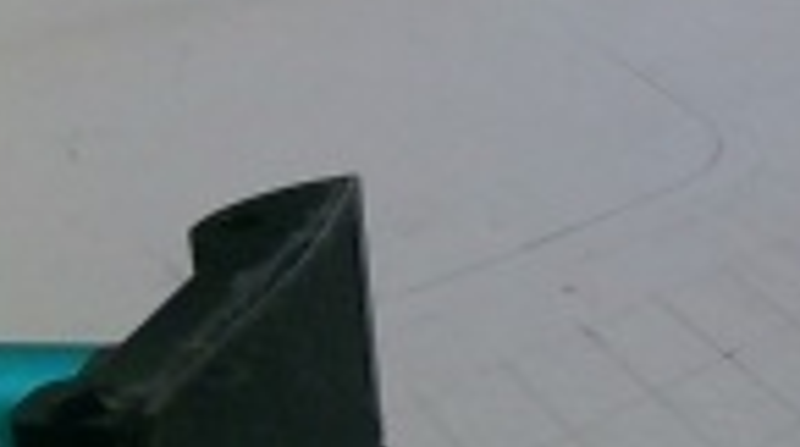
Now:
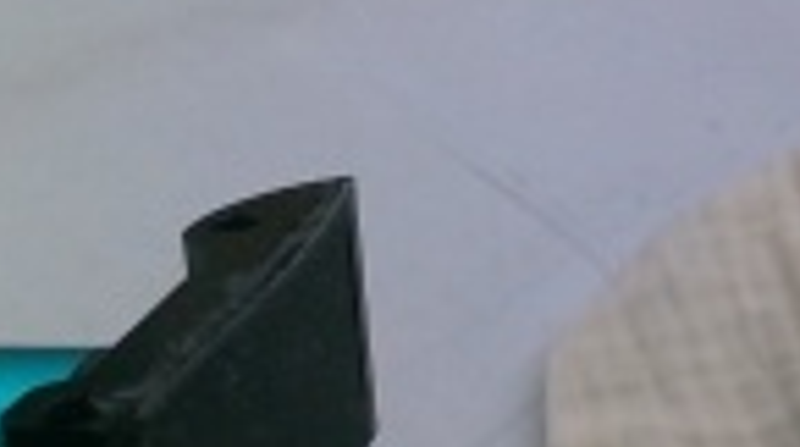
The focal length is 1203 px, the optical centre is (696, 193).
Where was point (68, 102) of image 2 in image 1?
[318, 6]
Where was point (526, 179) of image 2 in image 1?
[667, 77]
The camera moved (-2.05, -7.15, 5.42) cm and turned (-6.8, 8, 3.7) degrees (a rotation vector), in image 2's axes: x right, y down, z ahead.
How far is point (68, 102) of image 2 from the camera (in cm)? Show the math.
Match in image 1: (318, 6)
Lens distortion: small
Without the rotation = (318, 6) rotated by (6.8, -8, -3.7) degrees = (93, -126)
Shift in y = -126 − 102 = -228 px
Pixels from centre = -126 − 193 = -319 px
Depth = (focal length × move down − pixels from centre × move ahead) ÷ shift = (1203 × (-7.15) − (-319) × 5.42) ÷ (-228) = (-8601.45 − (-1728.98)) ÷ (-228) = -6872.47 ÷ (-228) = 30.1 cm
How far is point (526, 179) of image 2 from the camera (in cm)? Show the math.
Match in image 1: (667, 77)
Lens distortion: small
Without the rotation = (667, 77) rotated by (6.8, -8, -3.7) degrees = (483, -65)
Shift in y = -65 − 179 = -244 px
Pixels from centre = -65 − 193 = -258 px
Depth = (focal length × move down − pixels from centre × move ahead) ÷ shift = (1203 × (-7.15) − (-258) × 5.42) ÷ (-244) = (-8601.45 − (-1398.36)) ÷ (-244) = -7203.09 ÷ (-244) = 29.5 cm
